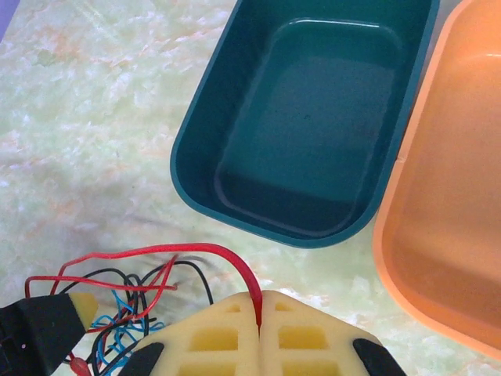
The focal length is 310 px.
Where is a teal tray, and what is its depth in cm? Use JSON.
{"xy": [304, 133], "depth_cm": 28.7}
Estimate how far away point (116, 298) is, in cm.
29.4
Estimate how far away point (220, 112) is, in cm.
28.5
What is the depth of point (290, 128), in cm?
29.3
